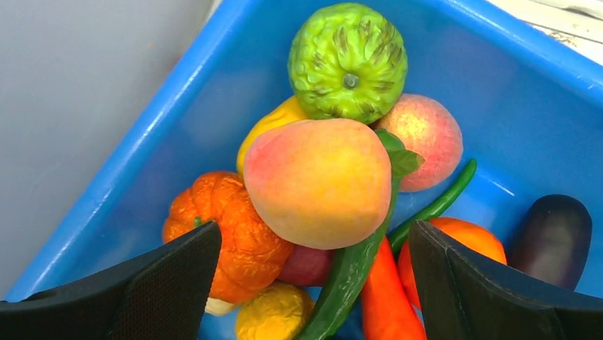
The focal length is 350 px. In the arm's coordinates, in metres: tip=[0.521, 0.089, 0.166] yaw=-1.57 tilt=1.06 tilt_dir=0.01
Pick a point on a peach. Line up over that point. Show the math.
Peach: at (317, 181)
Spot straight below the gripper: (316, 231)
Gap right in the picture ≈ 0.000 m
Gap up in the picture ≈ 0.022 m
Picture right, in the arm's axes = (cos(yaw), sin(yaw)) = (cos(-1.57), sin(-1.57)) = (0.001, -1.000)
Picture up, in the arm's axes = (-sin(yaw), cos(yaw)) = (1.000, 0.001)
Move = gap right * picture right + gap up * picture up = 0.000 * (0.001, -1.000) + 0.022 * (1.000, 0.001) = (0.022, 0.000) m
Goal = tip + move = (0.521, 0.089) + (0.022, 0.000) = (0.543, 0.089) m
Length of the move = sqrt(0.022^2 + 0.000^2) = 0.022 m
Already lined up (within 0.02 m)? 0.022 >= 0.02, so no
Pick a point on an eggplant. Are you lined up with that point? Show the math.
Eggplant: at (553, 238)
Spot straight below the gripper: (316, 231)
Gap right in the picture ≈ 0.159 m
Gap up in the picture ≈ -0.002 m
Picture right, in the arm's axes = (cos(yaw), sin(yaw)) = (cos(-1.57), sin(-1.57)) = (0.001, -1.000)
Picture up, in the arm's axes = (-sin(yaw), cos(yaw)) = (1.000, 0.001)
Move = gap right * picture right + gap up * picture up = 0.159 * (0.001, -1.000) + (-0.002) * (1.000, 0.001) = (-0.002, -0.159) m
Goal = tip + move = (0.521, 0.089) + (-0.002, -0.159) = (0.519, -0.070) m
Length of the move = sqrt((-0.002)^2 + (-0.159)^2) = 0.159 m
Lined up (within 0.02 m)? 0.159 >= 0.02, so no
